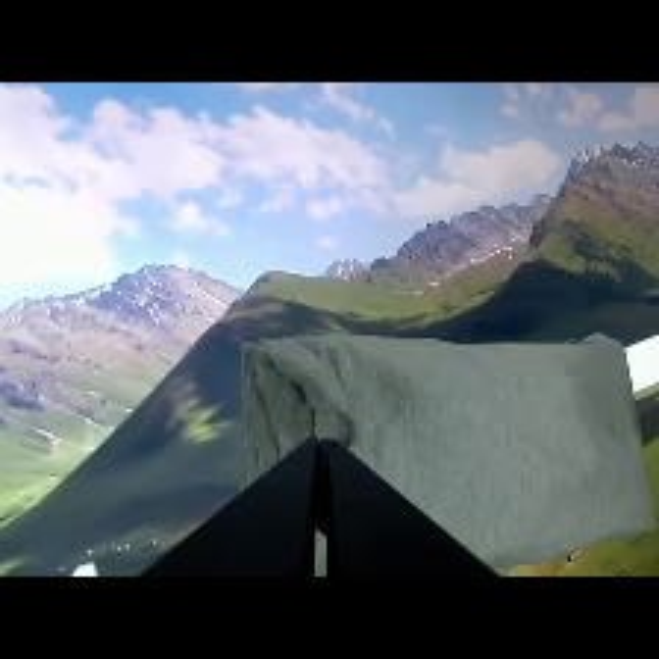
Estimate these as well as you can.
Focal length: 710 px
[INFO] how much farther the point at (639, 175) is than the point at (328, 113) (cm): 13.7
